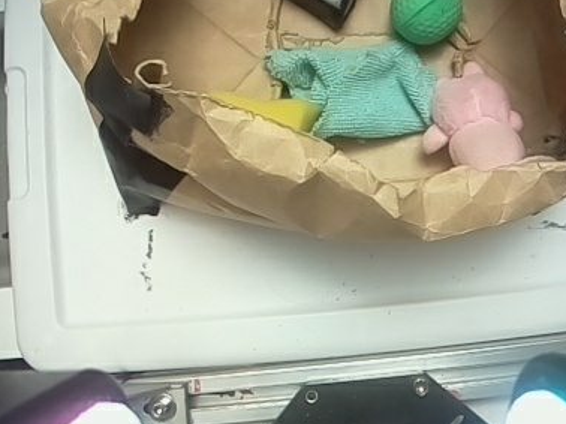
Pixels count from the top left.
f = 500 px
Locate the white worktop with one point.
(348, 286)

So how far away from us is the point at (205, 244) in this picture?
about 0.298 m

